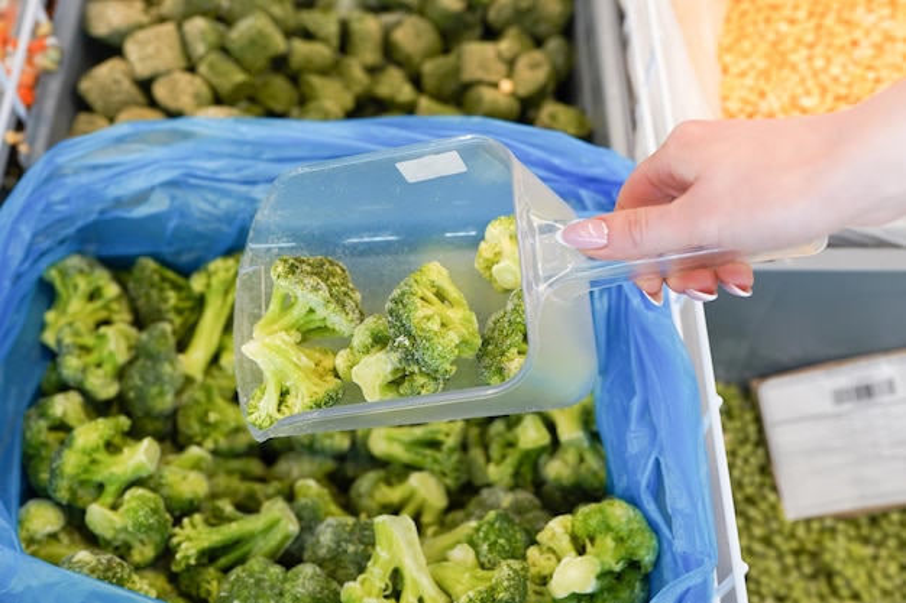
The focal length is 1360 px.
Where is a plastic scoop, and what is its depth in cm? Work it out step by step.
Location: (447, 232)
Edge pixels: (248, 245), (812, 253)
Span in the image = sqrt((812 - 248)^2 + (253 - 245)^2) = 564 px
Real span ≈ 25.7 cm
Depth = focal length * real span / span in the image = 1360 * 25.7 / 564 = 62.0 cm
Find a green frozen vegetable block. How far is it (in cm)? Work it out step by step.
Location: (110, 87)
Edge pixels: (78, 81), (146, 97)
Span in the image = sqrt((146 - 78)^2 + (97 - 81)^2) = 70 px
Real span ≈ 4.1 cm
Depth = focal length * real span / span in the image = 1360 * 4.1 / 70 = 79.7 cm
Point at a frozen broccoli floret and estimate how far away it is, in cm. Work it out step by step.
Location: (233, 537)
Edge pixels: (172, 550), (297, 522)
Span in the image = sqrt((297 - 172)^2 + (550 - 522)^2) = 128 px
Real span ≈ 6.1 cm
Depth = focal length * real span / span in the image = 1360 * 6.1 / 128 = 64.8 cm
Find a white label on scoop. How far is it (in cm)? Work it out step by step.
Location: (432, 167)
Edge pixels: (400, 171), (463, 162)
Span in the image = sqrt((463 - 400)^2 + (171 - 162)^2) = 64 px
Real span ≈ 2.9 cm
Depth = focal length * real span / span in the image = 1360 * 2.9 / 64 = 61.6 cm
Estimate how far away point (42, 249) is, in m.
0.70
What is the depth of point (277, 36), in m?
0.81
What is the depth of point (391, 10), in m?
0.87
